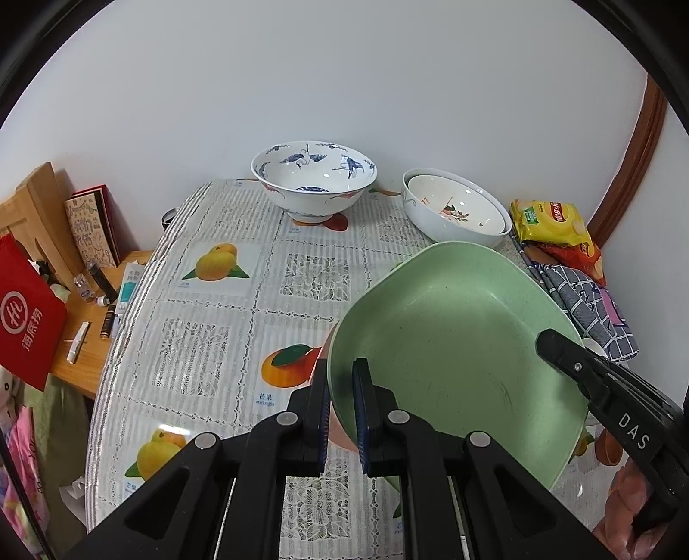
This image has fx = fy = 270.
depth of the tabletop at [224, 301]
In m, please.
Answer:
approx. 0.277 m
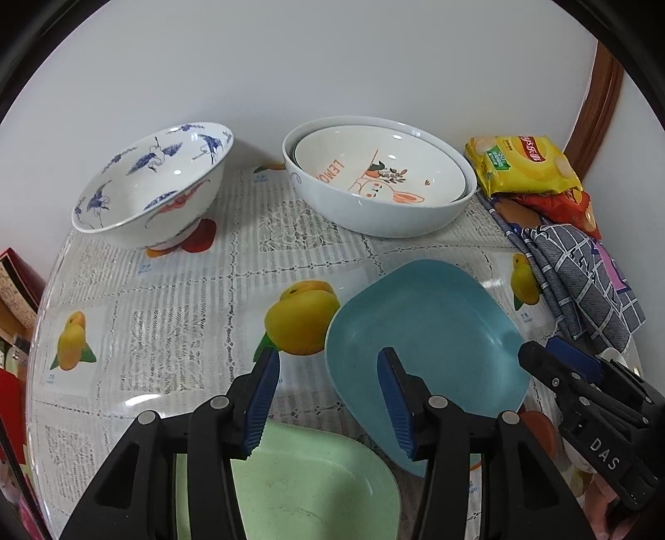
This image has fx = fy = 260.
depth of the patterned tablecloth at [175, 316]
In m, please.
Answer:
approx. 0.184 m
